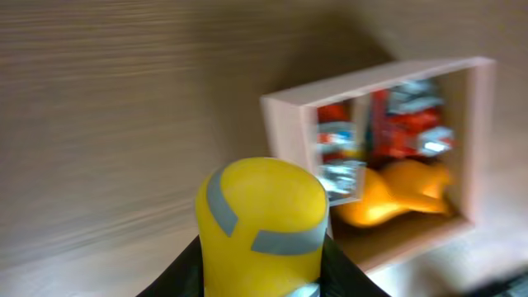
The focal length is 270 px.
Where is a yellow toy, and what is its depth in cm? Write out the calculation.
Position in the image: (262, 205)
Edges: (199, 227), (326, 227)
Span in pixels = 326 - 199 = 127 px
Actual span ≈ 4.0 cm
Depth = focal length · actual span / span in pixels = 270 · 4.0 / 127 = 8.5 cm
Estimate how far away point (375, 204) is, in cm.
28.8
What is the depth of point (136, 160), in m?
0.273
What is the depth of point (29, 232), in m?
0.260
